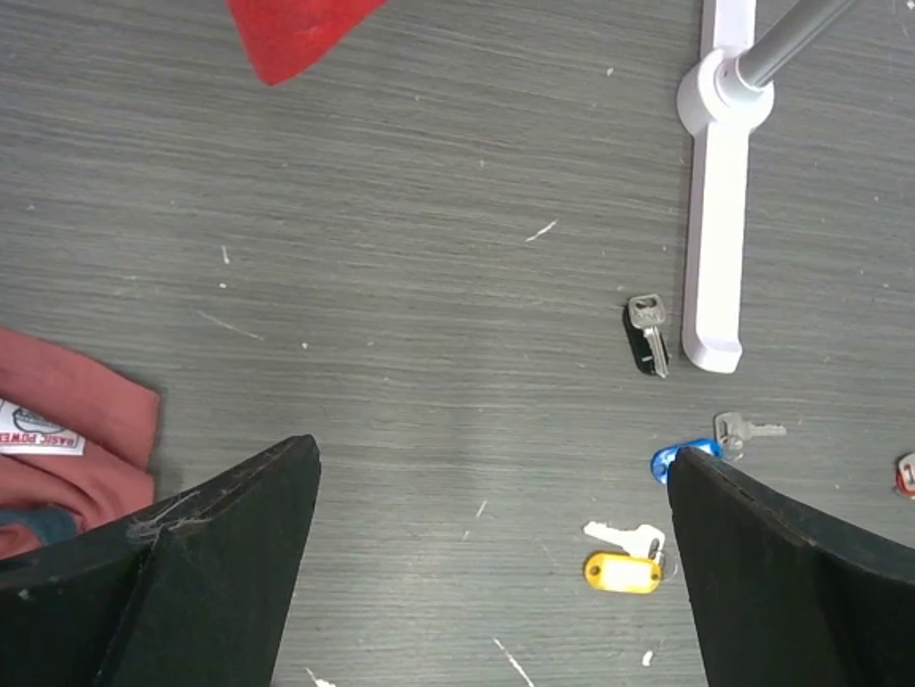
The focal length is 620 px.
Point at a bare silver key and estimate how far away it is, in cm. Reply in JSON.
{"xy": [647, 310], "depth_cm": 39.3}
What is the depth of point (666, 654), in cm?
37.8
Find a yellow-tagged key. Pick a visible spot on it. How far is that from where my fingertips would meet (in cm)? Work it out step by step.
Where the fingertips would meet: pixel (491, 455), depth ≈ 14.9 cm
Yellow-tagged key: pixel (621, 573), depth ≈ 37.2 cm
Ahead = object depth - fingertip depth = 37.2 - 14.9 = 22.3 cm
Right of the fingertips ≈ 7.5 cm
Down from the fingertips ≈ 9.6 cm
Distance = √(ahead² + right² + down²) = √(22.3² + 7.5² + 9.6²) = 25.4 cm
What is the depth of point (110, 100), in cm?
34.3
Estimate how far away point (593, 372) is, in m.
0.39
